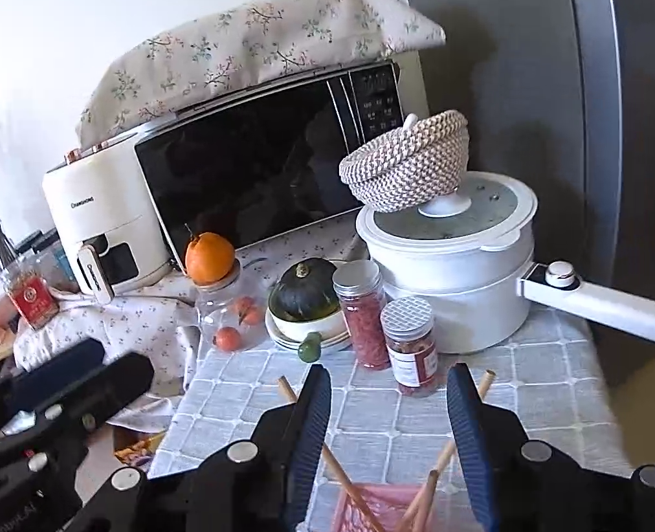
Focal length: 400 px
camera distance: the small pink slotted holder near 380,531 less than point 66,361? -> no
Estimate the real-world distance between the small pink slotted holder near 380,531 and point 534,121. Tell me briefly. -> Approximately 0.624 meters.
Out of point 272,463 and point 551,394, which one is the farther away? Tell me briefly. -> The farther one is point 551,394.
Is point 124,200 nearer than 1.3 meters to the camera or not? -> yes
Could you figure out which of point 415,279 and point 109,39 is farther away? Tell me briefly. -> Point 109,39 is more distant.
Tell me how far into the scene point 534,121 sits, measured from the camera. Tell me briefly. -> Somewhere near 0.566 meters.
